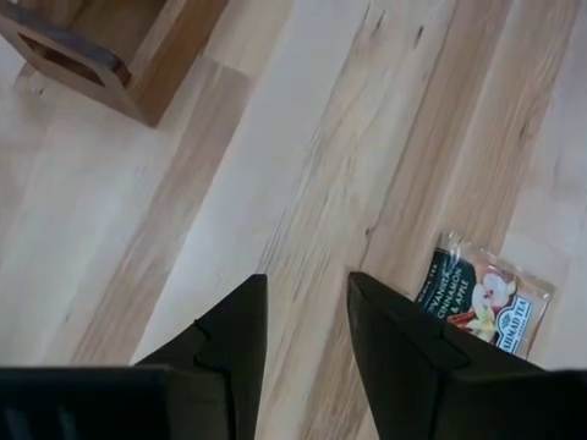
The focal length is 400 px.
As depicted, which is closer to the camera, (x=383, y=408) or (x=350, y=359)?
(x=383, y=408)

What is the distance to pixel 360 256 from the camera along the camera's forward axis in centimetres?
23.3

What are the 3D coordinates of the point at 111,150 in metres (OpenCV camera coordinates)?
(-0.106, -0.040, 0.225)

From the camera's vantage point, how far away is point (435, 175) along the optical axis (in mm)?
246

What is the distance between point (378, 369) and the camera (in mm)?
84

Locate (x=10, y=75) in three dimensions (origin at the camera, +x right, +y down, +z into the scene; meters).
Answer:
(-0.167, -0.086, 0.224)

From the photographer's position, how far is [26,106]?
223 millimetres

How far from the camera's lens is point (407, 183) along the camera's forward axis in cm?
24.3

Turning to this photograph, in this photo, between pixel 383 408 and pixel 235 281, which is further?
pixel 235 281

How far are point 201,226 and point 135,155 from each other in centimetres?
5.7

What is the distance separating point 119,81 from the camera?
17.7cm

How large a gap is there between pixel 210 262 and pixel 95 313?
2.70 inches

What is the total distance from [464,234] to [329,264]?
0.277 feet

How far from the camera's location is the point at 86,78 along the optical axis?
0.646 feet

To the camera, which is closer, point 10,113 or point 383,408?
point 383,408

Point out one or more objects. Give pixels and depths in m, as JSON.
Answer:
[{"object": "sachet", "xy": [479, 295], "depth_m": 0.234}]

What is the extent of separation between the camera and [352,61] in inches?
9.85

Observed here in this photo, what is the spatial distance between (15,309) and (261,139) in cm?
16.7
